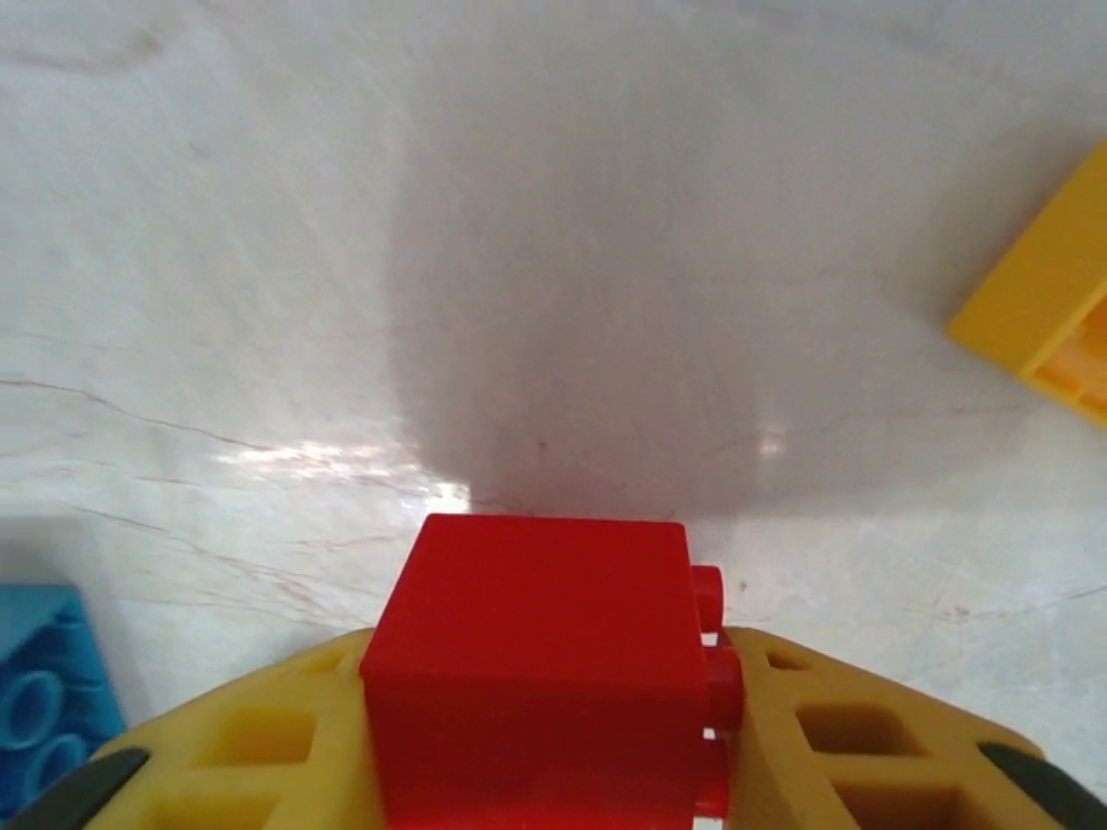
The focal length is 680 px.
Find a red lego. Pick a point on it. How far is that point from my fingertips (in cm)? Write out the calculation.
Where the fingertips would meet: at (556, 673), depth ≈ 9.3 cm
Red lego: at (547, 687), depth ≈ 7.2 cm
Ahead = object depth − fingertip depth = 7.2 − 9.3 = -2.1 cm
Right of the fingertips ≈ -0.1 cm
Down from the fingertips ≈ -0.6 cm
Total distance = √(ahead² + right² + down²) = √((-2.1)² + (-0.1)² + (-0.6)²) = 2.2 cm
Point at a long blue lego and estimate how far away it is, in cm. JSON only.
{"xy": [59, 709], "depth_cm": 12.8}
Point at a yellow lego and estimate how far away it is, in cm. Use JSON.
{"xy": [1035, 319], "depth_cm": 8.1}
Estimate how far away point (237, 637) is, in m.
0.134
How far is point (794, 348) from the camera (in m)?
0.103
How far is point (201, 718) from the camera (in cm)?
6.8
